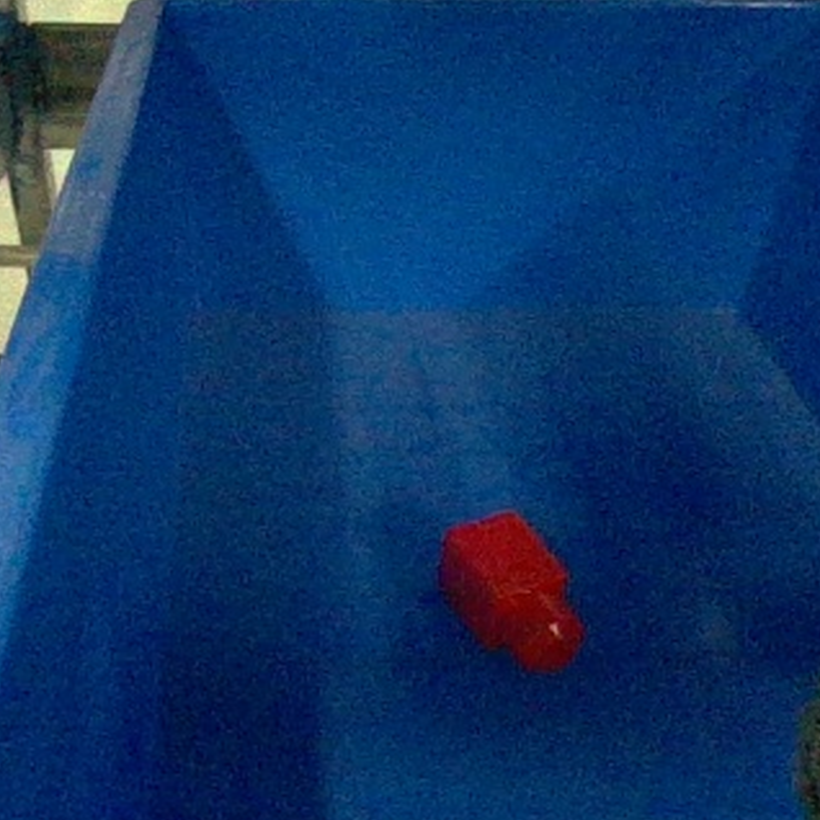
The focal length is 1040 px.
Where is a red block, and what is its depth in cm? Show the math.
Pixel: (509, 589)
Edge pixels: (459, 525), (566, 663)
Size in the image = √((566 - 459)² + (663 - 525)²) = 175 px
True size ≈ 6.3 cm
Depth = focal length · true size / size in the image = 1040 · 6.3 / 175 = 37.4 cm
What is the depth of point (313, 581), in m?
0.419
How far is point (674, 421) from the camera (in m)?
0.508
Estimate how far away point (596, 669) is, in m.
0.383
